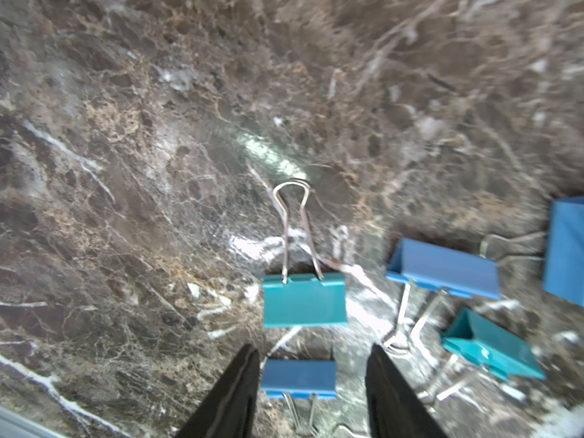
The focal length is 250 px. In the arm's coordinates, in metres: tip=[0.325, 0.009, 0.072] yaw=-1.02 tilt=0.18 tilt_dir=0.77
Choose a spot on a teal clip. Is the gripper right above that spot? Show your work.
Teal clip: pixel (306, 298)
Going straight down, the gripper lands at: (314, 283)
Error right in the image: about -0.005 m
Error up in the image: about -0.008 m
Image right, in the arm's axes = (cos(yaw), sin(yaw)) = (cos(-1.02), sin(-1.02)) = (0.523, -0.852)
Image up, in the arm's axes = (-sin(yaw), cos(yaw)) = (0.852, 0.523)
Move = error right * image right + error up * image up = -0.005 * (0.523, -0.852) + (-0.008) * (0.852, 0.523) = (-0.009, 0.000) m
Goal = tip + move = (0.325, 0.009) + (-0.009, 0.000) = (0.316, 0.009) m
Length of the move = sqrt((-0.009)^2 + 0.000^2) = 0.009 m
Lined up (within 0.02 m)? 0.009 < 0.02, so yes
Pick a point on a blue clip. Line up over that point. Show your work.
Blue clip: pixel (583, 216)
Going straight down, the gripper lands at: (314, 283)
Error right in the image: about 0.129 m
Error up in the image: about 0.043 m
Image right, in the arm's axes = (cos(yaw), sin(yaw)) = (cos(-1.02), sin(-1.02)) = (0.523, -0.852)
Image up, in the arm's axes = (-sin(yaw), cos(yaw)) = (0.852, 0.523)
Move = error right * image right + error up * image up = 0.129 * (0.523, -0.852) + 0.043 * (0.852, 0.523) = (0.104, -0.087) m
Goal = tip + move = (0.325, 0.009) + (0.104, -0.087) = (0.429, -0.078) m
Length of the move = sqrt(0.104^2 + (-0.087)^2) = 0.136 m
Already lined up (within 0.02 m)? 0.136 >= 0.02, so no
